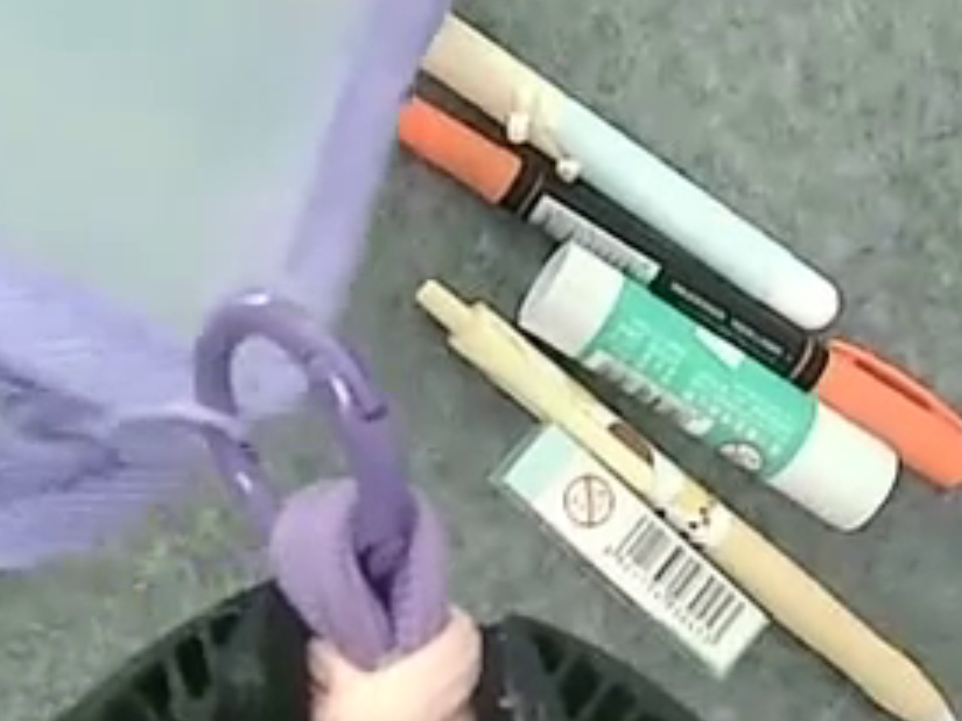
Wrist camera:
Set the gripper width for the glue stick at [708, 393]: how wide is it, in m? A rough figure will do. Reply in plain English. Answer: The glue stick at [708, 393] has a width of 0.02m.
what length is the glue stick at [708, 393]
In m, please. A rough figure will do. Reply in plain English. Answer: Taking its longest dimension, the glue stick at [708, 393] measures about 0.08m.
